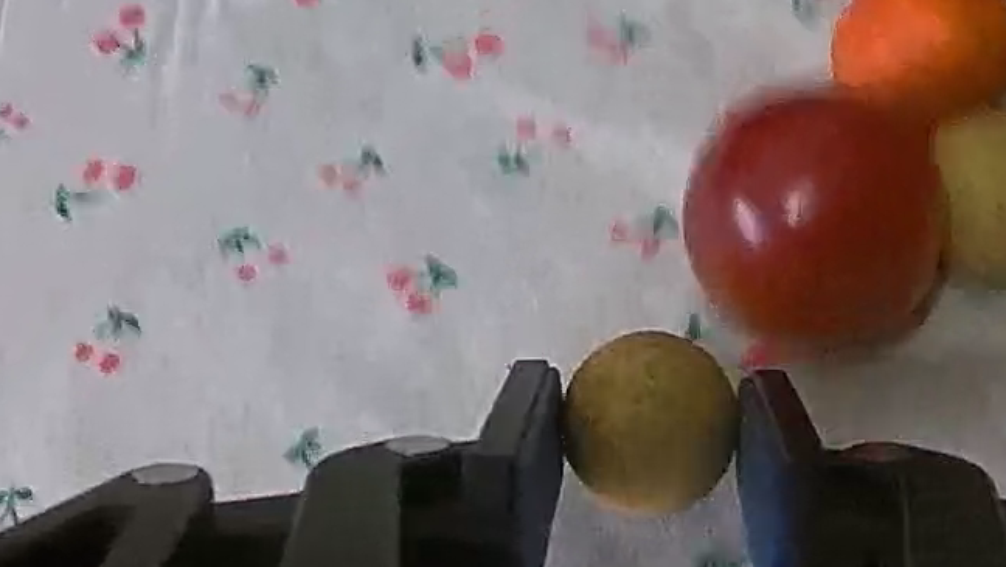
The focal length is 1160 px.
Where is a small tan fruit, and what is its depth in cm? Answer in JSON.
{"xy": [645, 403], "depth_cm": 14.6}
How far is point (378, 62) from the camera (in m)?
0.23
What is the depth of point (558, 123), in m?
0.22
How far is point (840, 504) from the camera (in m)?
0.11
